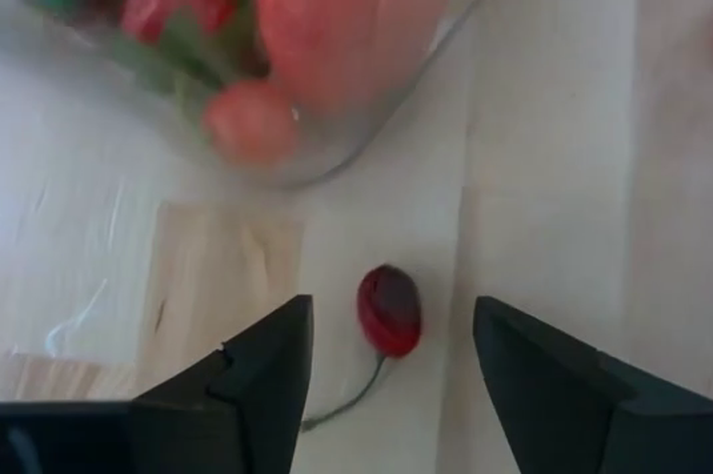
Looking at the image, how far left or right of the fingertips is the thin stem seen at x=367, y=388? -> 0.7 cm left to line up with the thin stem seen at x=367, y=388.
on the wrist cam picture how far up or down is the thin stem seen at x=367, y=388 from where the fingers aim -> I'd say 2.5 cm down.
